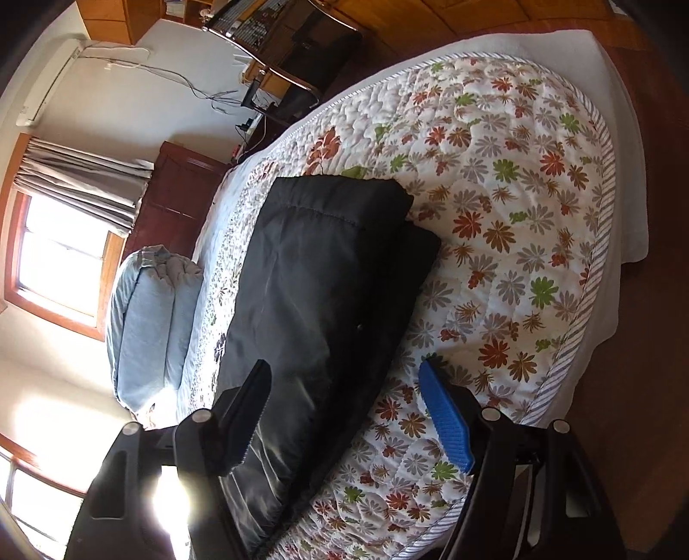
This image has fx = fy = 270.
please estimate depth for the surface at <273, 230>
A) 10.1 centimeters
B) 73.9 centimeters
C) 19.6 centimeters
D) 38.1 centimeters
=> C) 19.6 centimeters
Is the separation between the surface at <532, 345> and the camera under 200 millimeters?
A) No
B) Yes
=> B) Yes
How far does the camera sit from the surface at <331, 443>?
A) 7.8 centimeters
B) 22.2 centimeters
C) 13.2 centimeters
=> C) 13.2 centimeters
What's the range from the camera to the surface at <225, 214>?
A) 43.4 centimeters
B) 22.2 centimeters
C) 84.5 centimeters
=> C) 84.5 centimeters
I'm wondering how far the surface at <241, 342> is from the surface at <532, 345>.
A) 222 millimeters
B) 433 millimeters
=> A) 222 millimeters
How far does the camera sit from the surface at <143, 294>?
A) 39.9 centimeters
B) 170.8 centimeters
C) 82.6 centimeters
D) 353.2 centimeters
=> C) 82.6 centimeters
